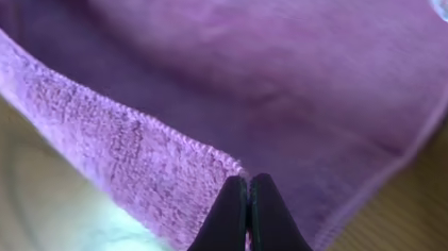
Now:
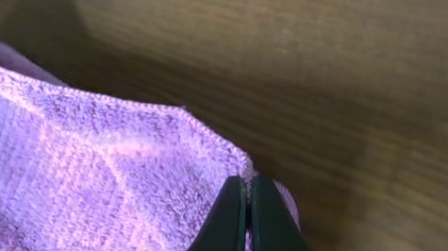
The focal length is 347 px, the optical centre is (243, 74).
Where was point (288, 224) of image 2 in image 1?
on the gripper
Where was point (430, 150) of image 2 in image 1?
out of view
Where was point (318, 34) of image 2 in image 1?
out of view
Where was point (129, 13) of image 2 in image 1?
out of view
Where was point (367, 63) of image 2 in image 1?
out of view
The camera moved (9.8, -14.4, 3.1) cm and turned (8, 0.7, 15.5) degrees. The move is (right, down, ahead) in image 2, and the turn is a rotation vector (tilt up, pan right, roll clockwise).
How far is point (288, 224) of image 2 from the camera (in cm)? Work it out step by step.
Same point in image 1: it moves with the camera, so can't triangulate
Depth ≈ 6.6 cm
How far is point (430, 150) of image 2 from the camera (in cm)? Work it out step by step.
Same point in image 1: out of view, so can't triangulate
Depth ≈ 17.2 cm
